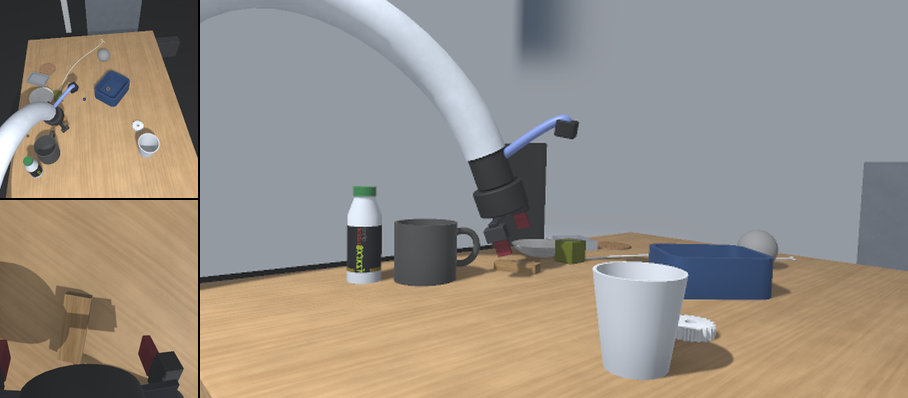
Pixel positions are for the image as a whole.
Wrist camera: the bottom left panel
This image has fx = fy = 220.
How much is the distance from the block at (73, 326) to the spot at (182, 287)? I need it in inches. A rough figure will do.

approximately 4 in

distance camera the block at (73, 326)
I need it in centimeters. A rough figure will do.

approximately 20 cm

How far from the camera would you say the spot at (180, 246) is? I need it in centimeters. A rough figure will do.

approximately 19 cm

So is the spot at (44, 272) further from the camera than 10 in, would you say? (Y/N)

N

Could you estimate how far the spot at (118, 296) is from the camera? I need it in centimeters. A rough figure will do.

approximately 21 cm

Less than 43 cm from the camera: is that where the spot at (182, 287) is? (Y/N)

Y

